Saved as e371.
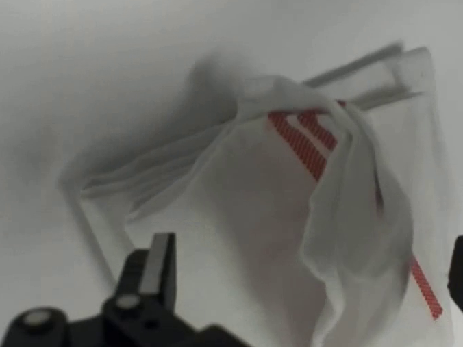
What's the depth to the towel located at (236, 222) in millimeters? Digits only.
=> 213
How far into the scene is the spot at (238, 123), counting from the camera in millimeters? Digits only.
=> 213
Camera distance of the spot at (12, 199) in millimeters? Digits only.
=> 222
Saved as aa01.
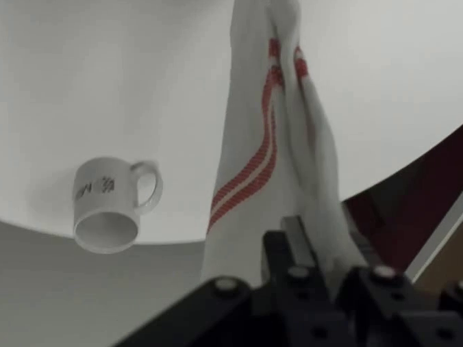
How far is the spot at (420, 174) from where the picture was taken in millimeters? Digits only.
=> 991
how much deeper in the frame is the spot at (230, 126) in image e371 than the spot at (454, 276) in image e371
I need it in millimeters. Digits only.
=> 54
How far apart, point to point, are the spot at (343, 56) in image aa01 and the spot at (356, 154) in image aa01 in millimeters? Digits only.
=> 164
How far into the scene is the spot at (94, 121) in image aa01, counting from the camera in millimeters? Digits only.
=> 620
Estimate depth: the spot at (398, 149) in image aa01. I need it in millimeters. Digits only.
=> 724
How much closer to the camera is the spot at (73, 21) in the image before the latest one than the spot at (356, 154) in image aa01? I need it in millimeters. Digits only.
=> 510
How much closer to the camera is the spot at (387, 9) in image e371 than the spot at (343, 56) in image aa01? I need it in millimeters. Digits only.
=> 372
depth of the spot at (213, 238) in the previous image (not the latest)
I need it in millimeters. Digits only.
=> 212
